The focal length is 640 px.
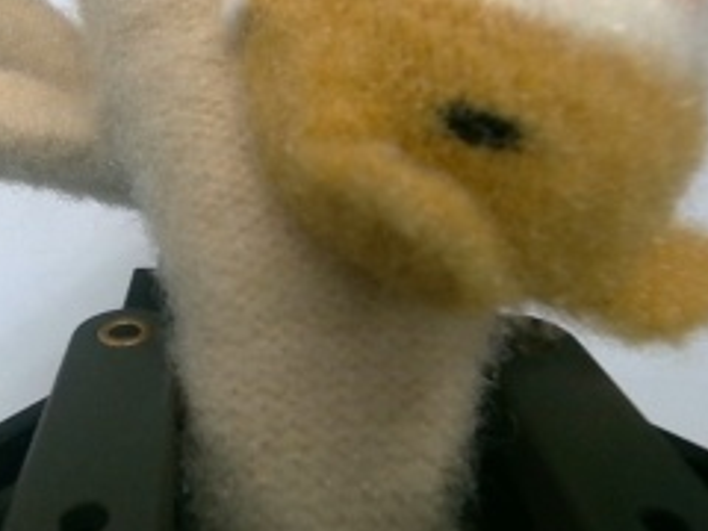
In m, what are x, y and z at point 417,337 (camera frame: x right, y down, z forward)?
(0.006, 0.008, 0.069)

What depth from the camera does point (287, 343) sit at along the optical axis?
6.8 cm

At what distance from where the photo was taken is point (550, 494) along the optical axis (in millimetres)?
63

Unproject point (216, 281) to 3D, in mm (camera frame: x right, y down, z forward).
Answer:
(-15, 2, 69)

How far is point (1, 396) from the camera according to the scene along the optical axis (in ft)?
0.68

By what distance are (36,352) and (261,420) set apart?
0.589ft

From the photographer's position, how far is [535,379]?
7.8 centimetres

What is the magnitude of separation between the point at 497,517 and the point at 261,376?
3.1 cm

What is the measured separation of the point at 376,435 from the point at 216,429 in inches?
0.66

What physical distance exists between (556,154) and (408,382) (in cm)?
2.7

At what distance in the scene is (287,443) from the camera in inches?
2.63

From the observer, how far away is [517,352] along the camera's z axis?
0.08 metres

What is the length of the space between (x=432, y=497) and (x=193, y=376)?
29 millimetres

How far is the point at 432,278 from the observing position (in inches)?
2.55

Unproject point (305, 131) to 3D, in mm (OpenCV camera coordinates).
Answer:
(-5, -13, 63)

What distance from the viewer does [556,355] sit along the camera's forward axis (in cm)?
8.3

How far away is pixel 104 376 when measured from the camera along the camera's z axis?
0.07 m
